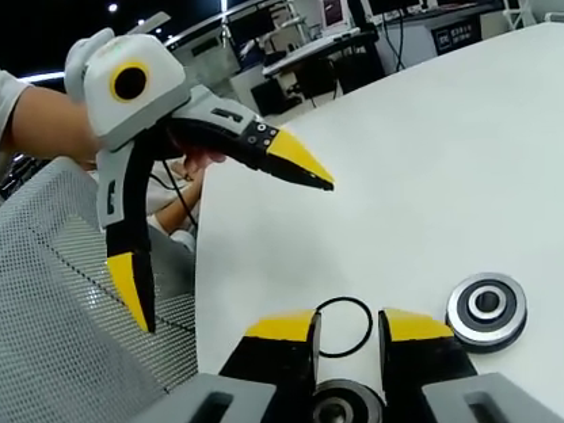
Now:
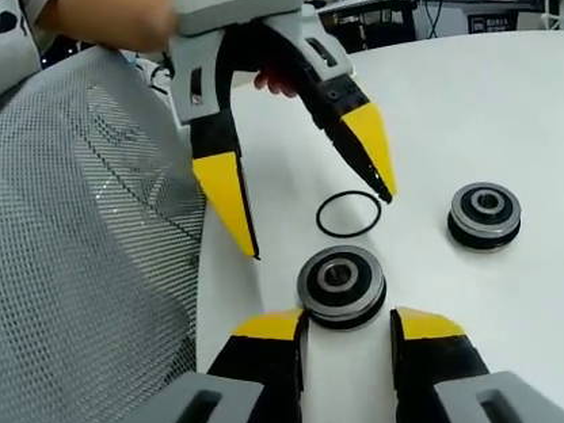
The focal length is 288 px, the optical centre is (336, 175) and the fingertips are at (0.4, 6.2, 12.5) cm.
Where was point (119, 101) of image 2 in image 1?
[83, 212]
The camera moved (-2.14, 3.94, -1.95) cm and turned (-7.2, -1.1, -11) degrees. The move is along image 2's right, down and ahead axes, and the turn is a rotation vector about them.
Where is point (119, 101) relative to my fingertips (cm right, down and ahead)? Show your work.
In image 1: (83, 212)
Lens distortion: too large to triangulate
Depth ~ 19.9 cm
Right of the camera ~ -19.5 cm
Down from the camera ~ -6.7 cm
From the fingertips = (right, down, depth) - fingertips = (-19.5, -6.7, 19.9) - (0.4, 6.2, 12.5) = (-19.9, -12.9, 7.4) cm
Between the fingers? no
